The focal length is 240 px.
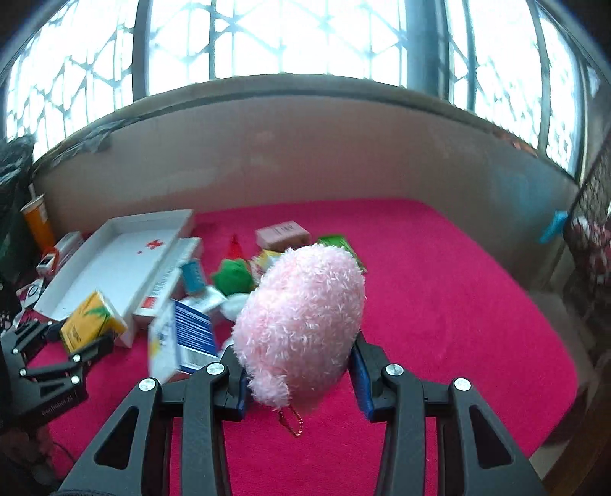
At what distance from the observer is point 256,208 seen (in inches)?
19.53

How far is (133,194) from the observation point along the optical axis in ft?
1.392

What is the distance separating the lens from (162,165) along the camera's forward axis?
40.8cm

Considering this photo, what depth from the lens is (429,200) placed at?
564 millimetres

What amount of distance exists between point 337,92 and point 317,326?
52.1 cm

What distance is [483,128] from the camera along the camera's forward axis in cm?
46.1

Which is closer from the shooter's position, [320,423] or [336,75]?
[320,423]

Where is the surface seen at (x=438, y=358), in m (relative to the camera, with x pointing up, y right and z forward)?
(-0.101, 0.144, 0.202)

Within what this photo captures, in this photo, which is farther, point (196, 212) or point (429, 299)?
point (196, 212)

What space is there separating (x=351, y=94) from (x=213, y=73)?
1.175 ft

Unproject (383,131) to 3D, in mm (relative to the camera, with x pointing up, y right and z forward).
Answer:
(294, 182, 445)

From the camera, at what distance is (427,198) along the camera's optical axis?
559mm

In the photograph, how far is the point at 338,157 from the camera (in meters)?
0.470

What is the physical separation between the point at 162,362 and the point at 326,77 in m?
0.567

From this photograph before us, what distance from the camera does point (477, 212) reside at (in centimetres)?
61.4

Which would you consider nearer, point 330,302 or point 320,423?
point 330,302

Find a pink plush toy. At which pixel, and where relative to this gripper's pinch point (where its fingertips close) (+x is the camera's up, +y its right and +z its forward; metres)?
[301,324], offset (0.016, -0.001, -0.055)

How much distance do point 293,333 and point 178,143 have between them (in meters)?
0.485
